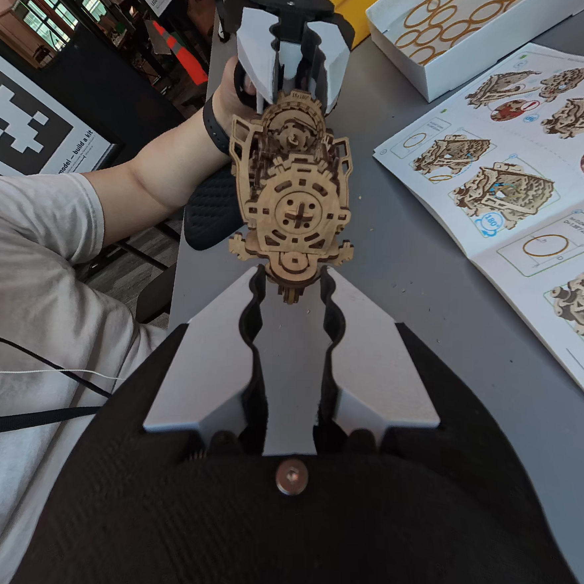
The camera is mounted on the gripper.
Can you see whether the wooden model at (290, 192) or the spot at pixel (115, 141) is farther from the camera? Tell me briefly.
=> The spot at pixel (115, 141), it's more distant.
Can you see whether the spot at pixel (43, 9) or the grey table at (426, 317) is farther from the camera? Tell me briefly.
=> The spot at pixel (43, 9), it's more distant.
Can you see whether the spot at pixel (241, 266) or the spot at pixel (308, 122) is farther from the camera? Tell me briefly.
=> The spot at pixel (241, 266), it's more distant.
Can you see whether the spot at pixel (39, 86) or the spot at pixel (166, 100) is farther from the camera? Tell me briefly.
=> The spot at pixel (166, 100), it's more distant.
Depth of the spot at pixel (544, 313) from the viewer? Tell me briefly.
=> About 13.5 cm from the camera.
So how far is the spot at pixel (115, 141) from the wooden model at (290, 192)? Tell me briefly.
=> About 79.2 cm apart.
